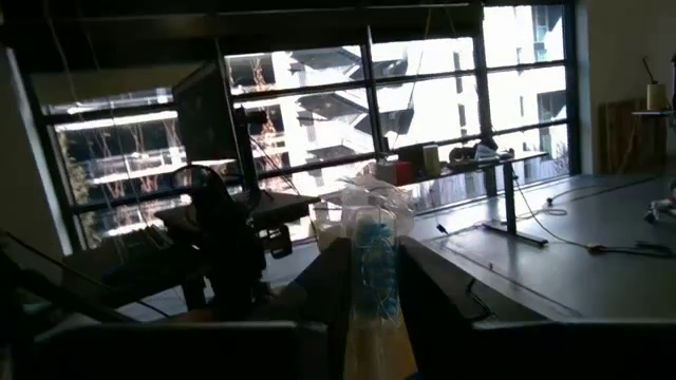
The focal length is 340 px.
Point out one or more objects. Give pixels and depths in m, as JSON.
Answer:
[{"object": "desk", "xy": [507, 174], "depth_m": 2.925}]

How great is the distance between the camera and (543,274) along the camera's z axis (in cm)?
236.4

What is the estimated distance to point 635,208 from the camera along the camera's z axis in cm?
325.5

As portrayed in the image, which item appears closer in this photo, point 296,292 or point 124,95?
point 296,292

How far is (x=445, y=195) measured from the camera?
3.838 meters

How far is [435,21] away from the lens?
3.754 metres

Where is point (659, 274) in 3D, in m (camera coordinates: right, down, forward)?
(1.981, 0.539, 2.133)

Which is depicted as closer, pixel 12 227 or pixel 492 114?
pixel 12 227

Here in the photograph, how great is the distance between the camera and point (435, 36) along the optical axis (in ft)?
12.413

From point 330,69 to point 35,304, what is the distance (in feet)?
10.880

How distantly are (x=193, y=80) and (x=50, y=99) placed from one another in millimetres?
2384

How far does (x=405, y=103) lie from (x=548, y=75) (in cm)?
209.0

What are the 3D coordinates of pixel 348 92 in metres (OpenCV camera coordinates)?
(0.037, -1.029, 3.626)

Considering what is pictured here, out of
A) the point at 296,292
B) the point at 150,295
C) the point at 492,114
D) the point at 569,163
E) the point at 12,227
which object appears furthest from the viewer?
the point at 569,163

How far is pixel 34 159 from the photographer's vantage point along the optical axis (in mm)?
2613

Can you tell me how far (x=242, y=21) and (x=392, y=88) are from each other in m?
1.655

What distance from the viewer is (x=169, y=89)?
295.2 cm

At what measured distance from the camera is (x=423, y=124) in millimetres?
3921
